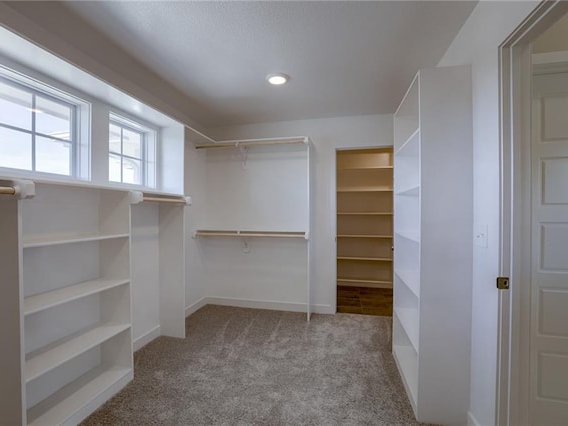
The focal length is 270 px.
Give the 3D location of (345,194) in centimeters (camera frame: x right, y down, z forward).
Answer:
(111, -33, 492)

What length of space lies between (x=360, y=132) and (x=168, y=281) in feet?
9.23

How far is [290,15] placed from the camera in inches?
63.5

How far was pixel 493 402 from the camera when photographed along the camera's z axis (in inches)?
53.7

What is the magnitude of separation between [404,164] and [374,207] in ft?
7.92

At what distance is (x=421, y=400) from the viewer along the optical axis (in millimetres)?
1670

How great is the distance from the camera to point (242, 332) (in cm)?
288

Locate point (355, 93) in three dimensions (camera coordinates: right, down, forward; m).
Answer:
(0.72, -1.20, 2.74)

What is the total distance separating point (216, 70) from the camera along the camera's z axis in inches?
88.7

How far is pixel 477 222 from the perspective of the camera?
1.55 meters

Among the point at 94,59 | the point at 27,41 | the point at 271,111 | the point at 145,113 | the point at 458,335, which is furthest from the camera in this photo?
the point at 271,111

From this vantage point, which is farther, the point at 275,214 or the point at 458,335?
the point at 275,214

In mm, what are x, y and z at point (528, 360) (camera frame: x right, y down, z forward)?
(1166, 704, 1306)

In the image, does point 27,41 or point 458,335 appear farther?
point 458,335

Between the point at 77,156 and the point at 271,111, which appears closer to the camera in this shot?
the point at 77,156

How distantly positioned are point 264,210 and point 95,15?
8.08 ft

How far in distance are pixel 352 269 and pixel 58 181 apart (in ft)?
14.3

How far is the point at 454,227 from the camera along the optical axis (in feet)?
5.32

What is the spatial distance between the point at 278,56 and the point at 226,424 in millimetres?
2522

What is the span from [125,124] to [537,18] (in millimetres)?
2853

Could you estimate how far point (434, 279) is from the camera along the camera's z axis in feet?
5.39

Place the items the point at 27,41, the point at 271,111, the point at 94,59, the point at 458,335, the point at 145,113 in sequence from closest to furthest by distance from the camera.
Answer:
the point at 27,41
the point at 458,335
the point at 94,59
the point at 145,113
the point at 271,111

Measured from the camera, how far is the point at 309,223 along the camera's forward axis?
326cm
